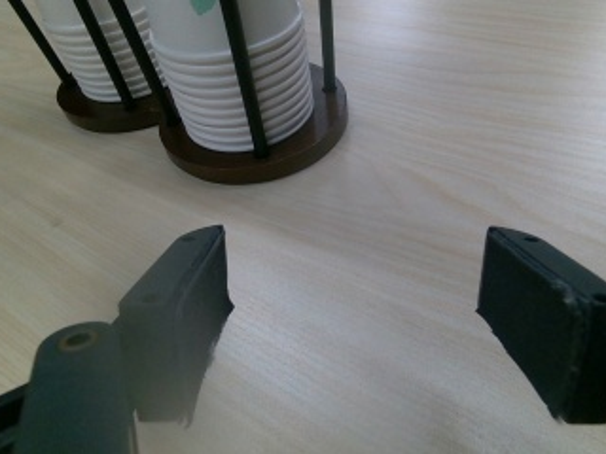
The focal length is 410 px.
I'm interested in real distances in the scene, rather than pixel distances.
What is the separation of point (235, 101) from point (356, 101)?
9.0 cm

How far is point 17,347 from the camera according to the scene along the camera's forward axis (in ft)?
0.546

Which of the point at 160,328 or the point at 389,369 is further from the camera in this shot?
the point at 389,369

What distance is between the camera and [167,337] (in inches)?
2.66

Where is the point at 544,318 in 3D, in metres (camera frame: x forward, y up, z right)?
(0.074, -0.017, 0.045)

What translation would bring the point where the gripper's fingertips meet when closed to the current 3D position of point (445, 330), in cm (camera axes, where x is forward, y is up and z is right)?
(3.5, -3.1, 3.9)

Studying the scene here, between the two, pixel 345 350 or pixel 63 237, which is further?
pixel 63 237

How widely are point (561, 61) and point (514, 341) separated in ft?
0.775

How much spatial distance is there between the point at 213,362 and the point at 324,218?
0.078 meters

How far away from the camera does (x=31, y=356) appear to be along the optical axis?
0.534 ft

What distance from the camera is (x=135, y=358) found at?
2.70 inches

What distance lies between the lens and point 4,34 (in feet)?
1.276

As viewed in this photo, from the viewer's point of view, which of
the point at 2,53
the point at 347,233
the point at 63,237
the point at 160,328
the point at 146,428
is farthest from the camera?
the point at 2,53

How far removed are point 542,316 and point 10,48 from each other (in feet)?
1.479

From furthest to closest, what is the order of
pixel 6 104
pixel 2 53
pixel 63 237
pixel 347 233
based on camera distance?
pixel 2 53 → pixel 6 104 → pixel 63 237 → pixel 347 233

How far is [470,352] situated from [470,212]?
0.216 feet

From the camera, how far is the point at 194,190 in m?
0.213

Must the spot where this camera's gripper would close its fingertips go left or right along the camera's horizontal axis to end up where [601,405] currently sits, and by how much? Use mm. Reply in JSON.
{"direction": "right", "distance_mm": 39}

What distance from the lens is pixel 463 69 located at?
0.834 feet

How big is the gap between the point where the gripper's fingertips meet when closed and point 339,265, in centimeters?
6.0

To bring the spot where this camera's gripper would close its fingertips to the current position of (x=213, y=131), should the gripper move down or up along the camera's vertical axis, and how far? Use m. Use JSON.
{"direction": "up", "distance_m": 0.053}

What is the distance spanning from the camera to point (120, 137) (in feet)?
0.827

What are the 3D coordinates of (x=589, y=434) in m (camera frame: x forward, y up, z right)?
(0.117, -0.061, 0.085)

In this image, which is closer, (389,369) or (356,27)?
(389,369)

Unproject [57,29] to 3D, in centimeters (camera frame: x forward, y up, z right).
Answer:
(22.9, 10.9, -13.4)

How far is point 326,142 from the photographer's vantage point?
0.700 feet

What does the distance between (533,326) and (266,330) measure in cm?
10.0
